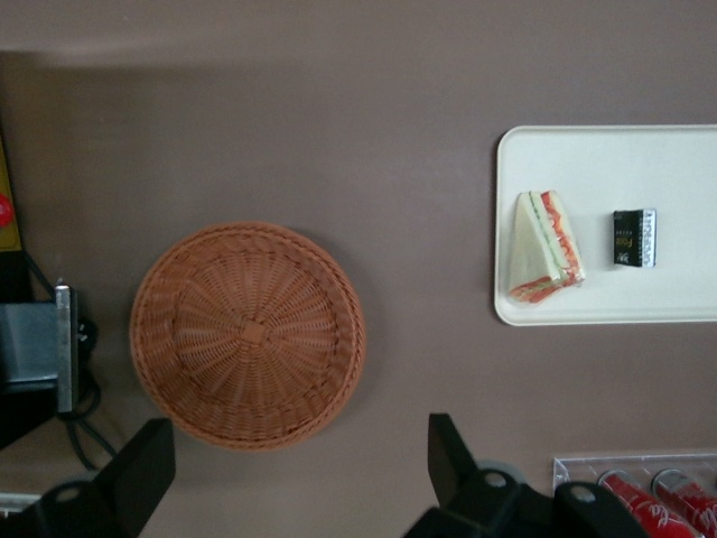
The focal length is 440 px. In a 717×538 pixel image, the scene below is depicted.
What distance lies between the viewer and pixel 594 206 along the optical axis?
0.586 meters

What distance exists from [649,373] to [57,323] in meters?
0.785

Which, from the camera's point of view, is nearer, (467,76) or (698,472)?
(467,76)

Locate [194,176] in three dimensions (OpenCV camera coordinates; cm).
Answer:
(-22.0, -12.9, 56.9)

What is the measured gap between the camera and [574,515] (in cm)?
9.1

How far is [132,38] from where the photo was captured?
21.55 inches

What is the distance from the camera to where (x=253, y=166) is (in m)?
0.569

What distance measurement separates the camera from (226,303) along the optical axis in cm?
57.2

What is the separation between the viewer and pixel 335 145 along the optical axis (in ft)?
1.864

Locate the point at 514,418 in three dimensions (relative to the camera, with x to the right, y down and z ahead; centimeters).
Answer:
(22.0, 20.7, 62.1)

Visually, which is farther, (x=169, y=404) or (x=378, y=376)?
(x=378, y=376)

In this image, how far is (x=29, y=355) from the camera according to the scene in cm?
54.3

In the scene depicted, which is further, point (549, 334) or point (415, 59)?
point (549, 334)

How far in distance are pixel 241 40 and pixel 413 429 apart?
0.572m

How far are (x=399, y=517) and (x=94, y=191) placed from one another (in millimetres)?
623

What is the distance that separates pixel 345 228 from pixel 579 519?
1.673 ft

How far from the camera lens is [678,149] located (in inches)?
22.77
